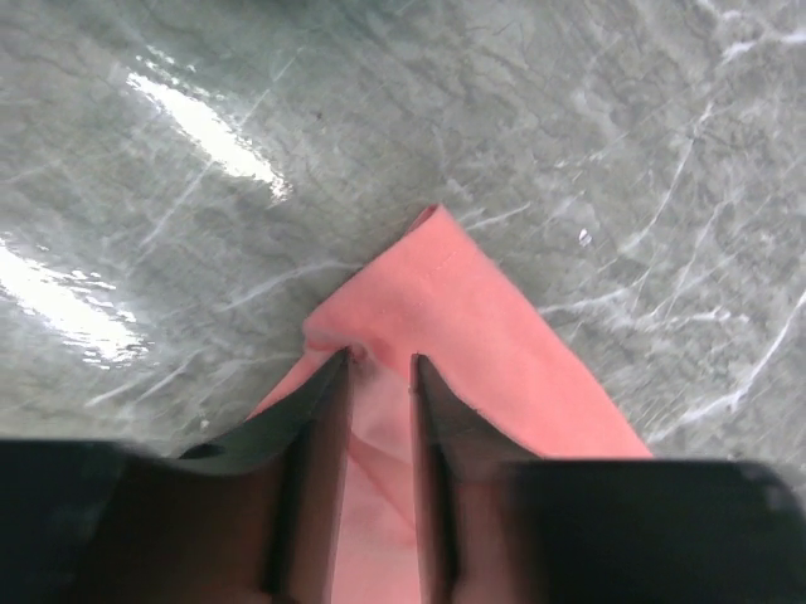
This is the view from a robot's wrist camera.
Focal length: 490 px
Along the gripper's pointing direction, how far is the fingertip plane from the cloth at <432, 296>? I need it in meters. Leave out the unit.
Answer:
0.047
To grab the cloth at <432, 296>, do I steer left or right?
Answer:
right
